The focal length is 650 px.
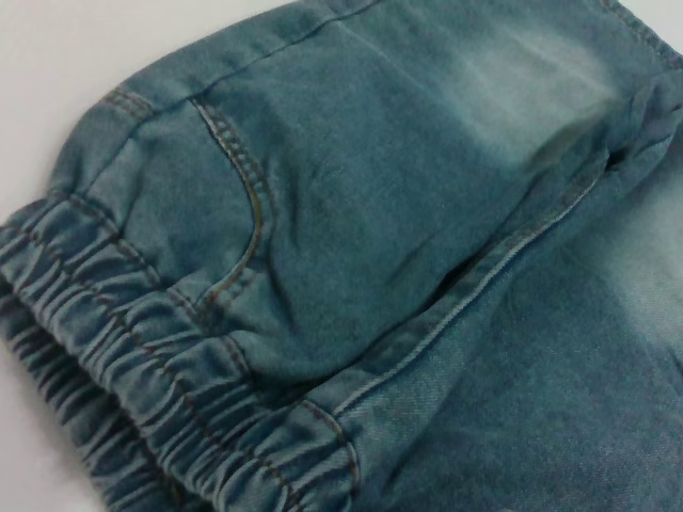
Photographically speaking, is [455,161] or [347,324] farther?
[455,161]

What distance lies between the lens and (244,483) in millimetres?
208

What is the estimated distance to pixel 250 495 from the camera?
0.206m

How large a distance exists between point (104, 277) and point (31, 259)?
0.079ft

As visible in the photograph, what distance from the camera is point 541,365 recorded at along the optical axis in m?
0.296

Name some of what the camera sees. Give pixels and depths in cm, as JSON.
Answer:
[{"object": "gathered waistband", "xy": [118, 362], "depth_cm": 21.5}]

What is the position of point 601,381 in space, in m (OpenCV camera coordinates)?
(0.123, 0.057, 0.304)

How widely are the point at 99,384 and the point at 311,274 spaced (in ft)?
0.315

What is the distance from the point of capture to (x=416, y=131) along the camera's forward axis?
34.9cm

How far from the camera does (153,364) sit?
21.9 cm

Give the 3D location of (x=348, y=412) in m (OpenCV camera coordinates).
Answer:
(0.005, 0.054, 0.230)

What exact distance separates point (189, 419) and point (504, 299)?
16.3 centimetres

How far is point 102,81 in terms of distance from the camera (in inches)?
11.59

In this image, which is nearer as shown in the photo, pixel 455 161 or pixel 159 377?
pixel 159 377

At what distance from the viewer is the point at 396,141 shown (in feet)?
1.112

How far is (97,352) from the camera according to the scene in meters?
0.215

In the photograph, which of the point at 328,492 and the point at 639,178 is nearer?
the point at 328,492

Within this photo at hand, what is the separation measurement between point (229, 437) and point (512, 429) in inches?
4.81
